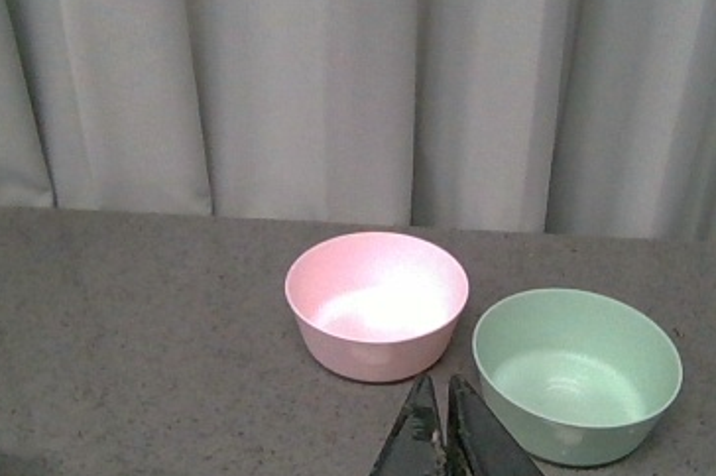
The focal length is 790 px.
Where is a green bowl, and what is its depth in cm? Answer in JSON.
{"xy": [579, 372], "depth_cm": 50.2}
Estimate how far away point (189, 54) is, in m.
0.610
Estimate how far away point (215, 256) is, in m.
0.623
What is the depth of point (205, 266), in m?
0.613
